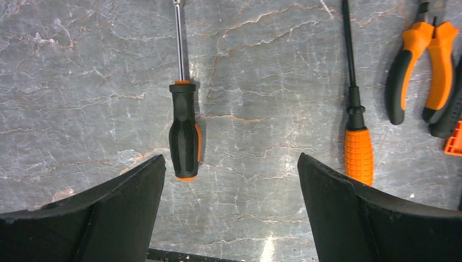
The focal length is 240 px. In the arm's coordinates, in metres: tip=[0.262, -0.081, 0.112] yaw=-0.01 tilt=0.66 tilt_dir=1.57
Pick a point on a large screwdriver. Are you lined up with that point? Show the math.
Large screwdriver: pixel (185, 131)
Spot straight below the gripper: (232, 128)
Gap right in the image ≈ -0.044 m
Gap up in the image ≈ 0.003 m
Image right, in the arm's axes = (cos(yaw), sin(yaw)) = (cos(-0.01), sin(-0.01)) = (1.000, -0.010)
Image up, in the arm's axes = (-sin(yaw), cos(yaw)) = (0.010, 1.000)
Move = gap right × image right + gap up × image up = -0.044 × (1.000, -0.010) + 0.003 × (0.010, 1.000) = (-0.044, 0.003) m
Goal = tip + move = (0.262, -0.081) + (-0.044, 0.003) = (0.218, -0.078) m
Distance to move = √((-0.044)² + 0.003²) = 0.044 m
Lined up (within 0.02 m)? 0.044 ≥ 0.02, so no
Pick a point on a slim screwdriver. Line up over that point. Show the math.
Slim screwdriver: pixel (358, 144)
Spot straight below the gripper: (232, 128)
Gap right in the image ≈ 0.122 m
Gap up in the image ≈ -0.011 m
Image right, in the arm's axes = (cos(yaw), sin(yaw)) = (cos(-0.01), sin(-0.01)) = (1.000, -0.010)
Image up, in the arm's axes = (-sin(yaw), cos(yaw)) = (0.010, 1.000)
Move = gap right × image right + gap up × image up = 0.122 × (1.000, -0.010) + (-0.011) × (0.010, 1.000) = (0.122, -0.012) m
Goal = tip + move = (0.262, -0.081) + (0.122, -0.012) = (0.384, -0.093) m
Distance to move = √(0.122² + (-0.012)²) = 0.123 m
Lined up already (within 0.02 m)? 0.123 ≥ 0.02, so no
